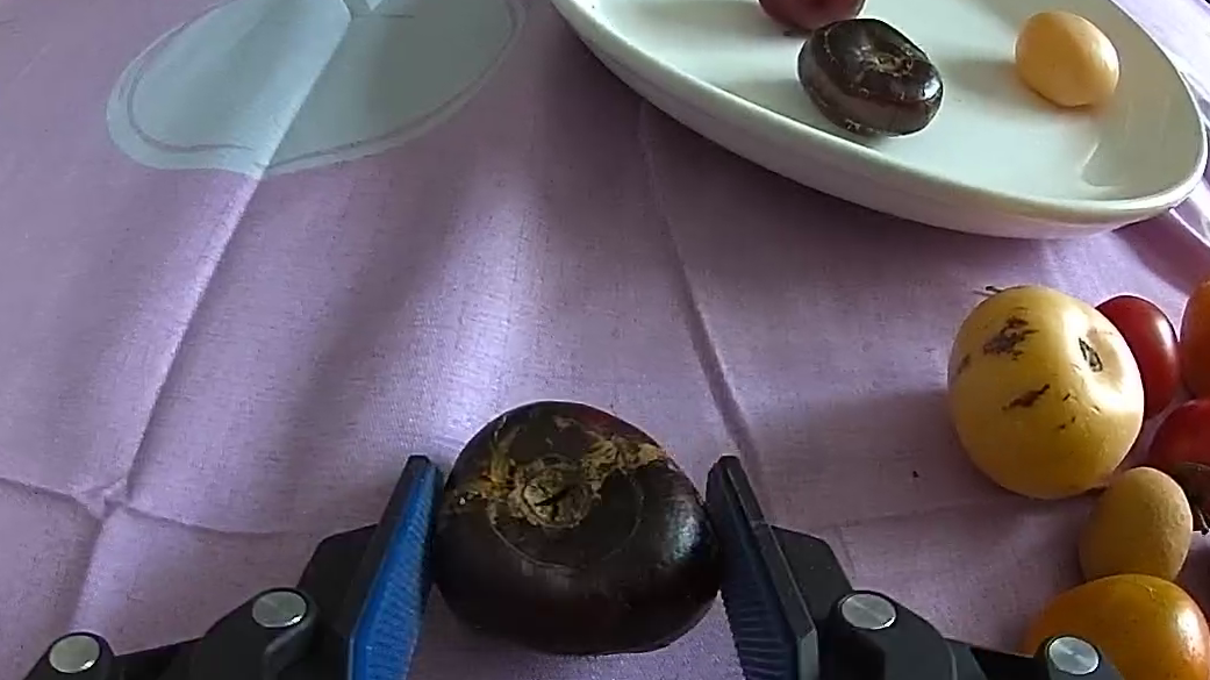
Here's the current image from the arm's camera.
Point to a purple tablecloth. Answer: (167,340)
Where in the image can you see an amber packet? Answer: I can't spot any amber packet.
